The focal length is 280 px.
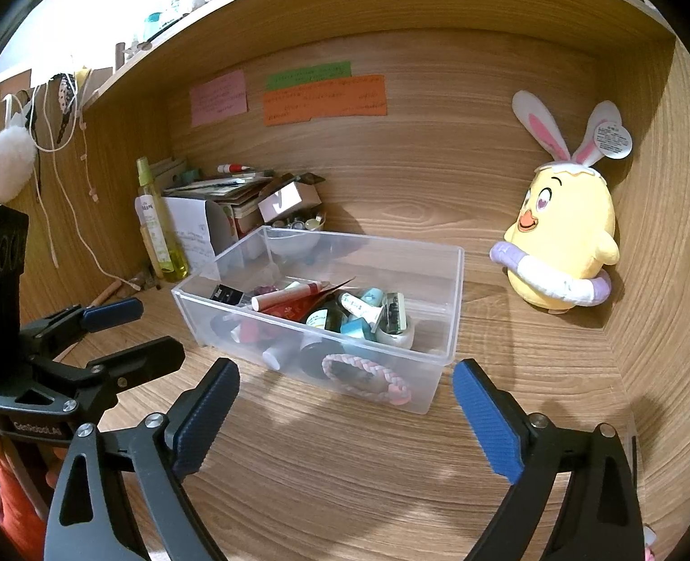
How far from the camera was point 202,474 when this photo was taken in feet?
0.506

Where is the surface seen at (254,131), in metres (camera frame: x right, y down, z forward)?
(-0.156, -0.261, 0.417)

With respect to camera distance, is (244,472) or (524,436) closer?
(524,436)

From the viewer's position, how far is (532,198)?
0.255 metres

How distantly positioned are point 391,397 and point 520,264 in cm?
18.1

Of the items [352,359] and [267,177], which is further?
[267,177]

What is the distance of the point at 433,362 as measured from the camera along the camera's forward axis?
15.5cm

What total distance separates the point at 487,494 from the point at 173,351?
0.214 meters

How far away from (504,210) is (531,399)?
10.89 inches

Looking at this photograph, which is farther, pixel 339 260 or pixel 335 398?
pixel 339 260

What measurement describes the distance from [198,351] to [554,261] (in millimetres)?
391

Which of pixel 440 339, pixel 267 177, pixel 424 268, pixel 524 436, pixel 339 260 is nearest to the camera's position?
pixel 524 436

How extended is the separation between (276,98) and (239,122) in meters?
0.087

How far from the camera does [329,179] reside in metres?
0.426

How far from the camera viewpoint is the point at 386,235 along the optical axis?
443 mm

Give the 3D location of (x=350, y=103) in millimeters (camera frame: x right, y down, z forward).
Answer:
(8, -261, 349)

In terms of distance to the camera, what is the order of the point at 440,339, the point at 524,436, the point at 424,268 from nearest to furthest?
the point at 524,436 → the point at 440,339 → the point at 424,268

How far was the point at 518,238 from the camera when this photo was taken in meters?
0.272

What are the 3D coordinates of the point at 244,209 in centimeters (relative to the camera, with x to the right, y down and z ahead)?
(-15.0, -10.7, 39.1)

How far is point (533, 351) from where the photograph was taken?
23.0 cm

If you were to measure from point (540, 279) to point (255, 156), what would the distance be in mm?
467

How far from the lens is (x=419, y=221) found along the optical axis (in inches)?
16.26

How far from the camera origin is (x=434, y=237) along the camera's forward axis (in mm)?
418
